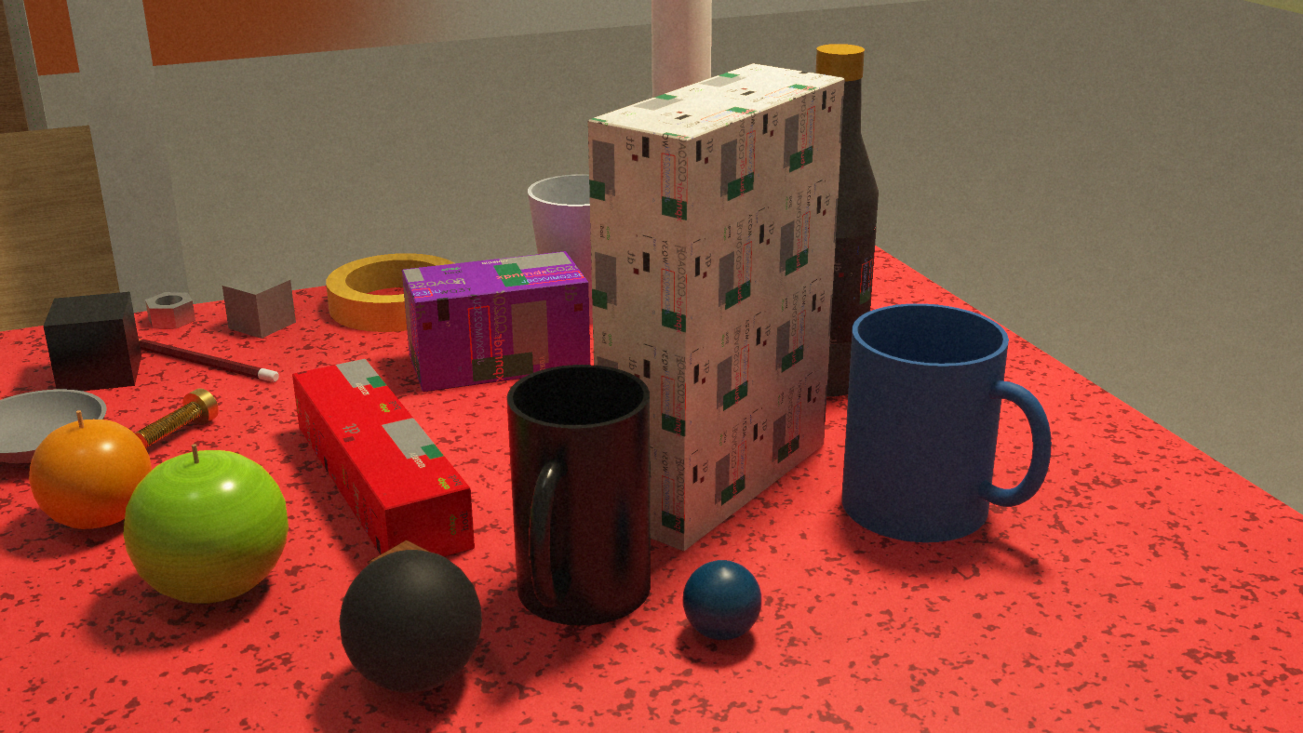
[INFO] the ball near (722, 600) z distance from camera (mm): 670
[INFO] direct distance the mug near (931, 423)–the box near (718, 280) (mm): 140
[INFO] nearer the camera, the mug near (931, 423) or point (1262, 142): mug near (931, 423)
[INFO] measured depth of point (1165, 158) (mm): 3913
[INFO] far object point (123, 438) vs point (29, 665): point (123, 438)
[INFO] depth order the box near (718, 280) vs point (527, 254) - farther: point (527, 254)
[INFO] point (1078, 633) z distance from camera (mm): 697
